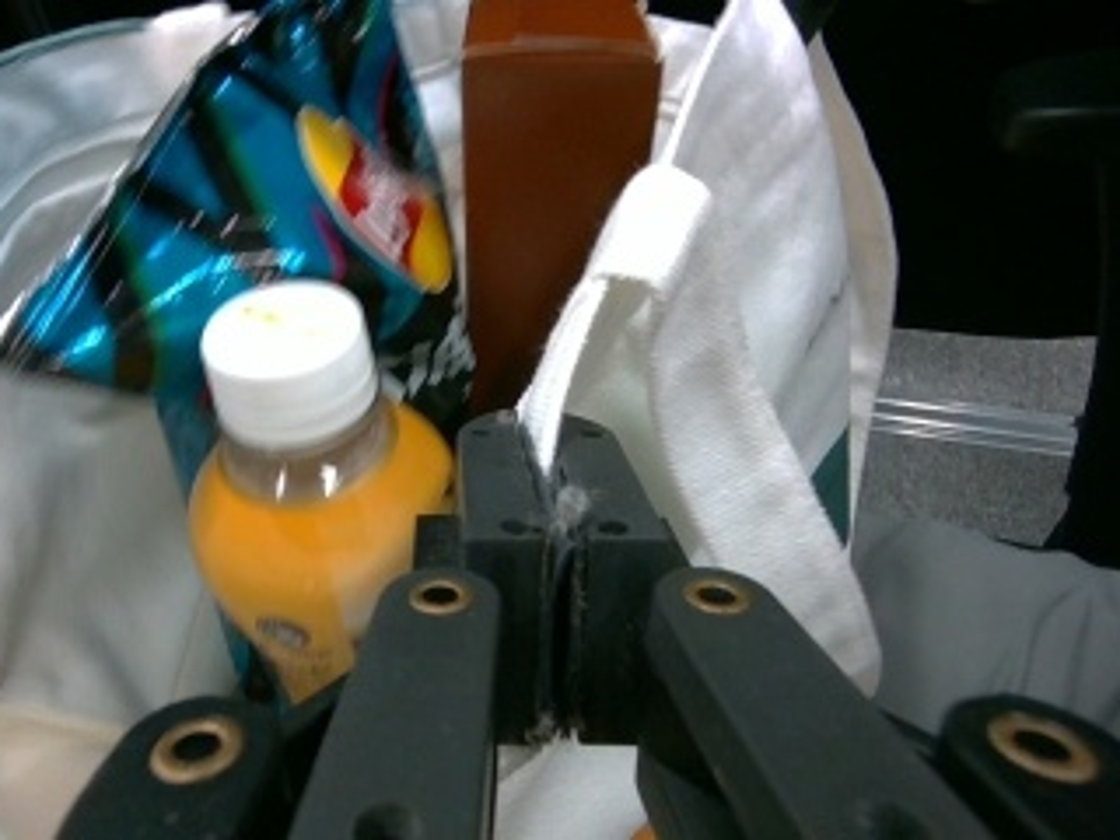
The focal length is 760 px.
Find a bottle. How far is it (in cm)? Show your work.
Position in the image: (327, 467)
Opposite edges: (194, 544), (412, 410)
Size in pixels = sqrt((412 - 194)^2 + (544 - 410)^2) = 256 px
Physical size ≈ 5.3 cm
Depth = focal length * physical size / size in pixels = 760 * 5.3 / 256 = 15.7 cm
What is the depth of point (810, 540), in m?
0.141
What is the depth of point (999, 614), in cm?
29.6
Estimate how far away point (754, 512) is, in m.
0.137
